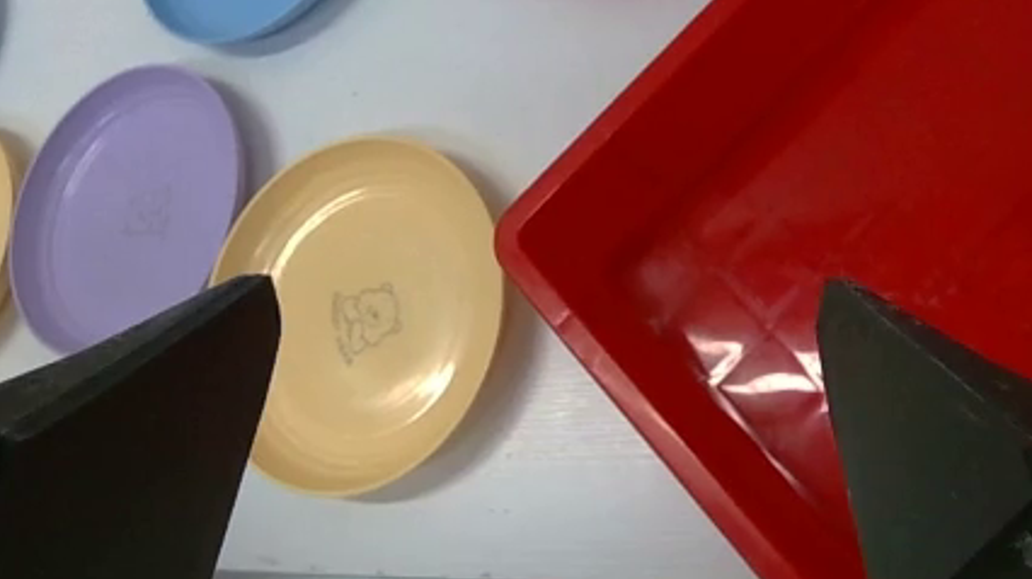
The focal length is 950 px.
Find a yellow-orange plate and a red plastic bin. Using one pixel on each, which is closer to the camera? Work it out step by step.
Yellow-orange plate: at (371, 236), depth ~ 55.7 cm
Red plastic bin: at (1011, 90), depth ~ 43.7 cm
Comparison: 43.7 < 55.7
Closer to the camera: red plastic bin
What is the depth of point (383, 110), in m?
0.58
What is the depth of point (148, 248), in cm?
62.4
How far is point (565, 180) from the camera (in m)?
0.43
